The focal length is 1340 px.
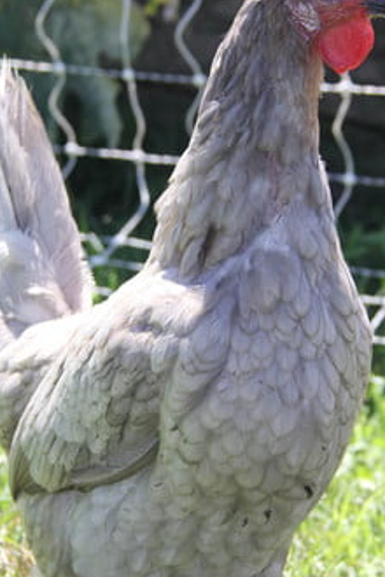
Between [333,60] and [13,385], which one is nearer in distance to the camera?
[333,60]

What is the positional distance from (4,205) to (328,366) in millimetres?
1098

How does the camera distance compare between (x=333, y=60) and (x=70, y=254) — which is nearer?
(x=333, y=60)

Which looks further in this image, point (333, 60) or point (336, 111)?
point (336, 111)

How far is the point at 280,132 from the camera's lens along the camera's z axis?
7.67 feet

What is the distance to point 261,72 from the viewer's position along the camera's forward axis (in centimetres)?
233

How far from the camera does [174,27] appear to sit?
212 inches

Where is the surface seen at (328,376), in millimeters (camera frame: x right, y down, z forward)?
(235, 153, 2319)

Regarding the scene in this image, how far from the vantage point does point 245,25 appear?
2.34m

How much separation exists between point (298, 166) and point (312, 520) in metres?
1.43

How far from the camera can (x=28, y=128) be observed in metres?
3.16

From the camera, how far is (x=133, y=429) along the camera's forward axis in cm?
242

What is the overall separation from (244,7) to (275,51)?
0.11m

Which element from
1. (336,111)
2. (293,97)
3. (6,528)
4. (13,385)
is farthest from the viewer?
(336,111)

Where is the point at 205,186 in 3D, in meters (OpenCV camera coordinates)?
(0.02, -0.18, 2.39)

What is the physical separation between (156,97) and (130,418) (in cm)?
333

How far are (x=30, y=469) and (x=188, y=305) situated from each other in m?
0.57

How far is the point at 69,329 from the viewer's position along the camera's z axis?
9.27 feet

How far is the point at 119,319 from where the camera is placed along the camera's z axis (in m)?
2.43

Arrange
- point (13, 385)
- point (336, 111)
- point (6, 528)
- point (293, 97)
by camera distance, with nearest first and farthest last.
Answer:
point (293, 97)
point (13, 385)
point (6, 528)
point (336, 111)

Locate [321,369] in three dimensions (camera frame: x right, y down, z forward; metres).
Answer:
(0.22, 0.14, 2.31)

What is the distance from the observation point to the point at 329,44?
2.33 m

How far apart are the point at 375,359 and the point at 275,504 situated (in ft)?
6.87
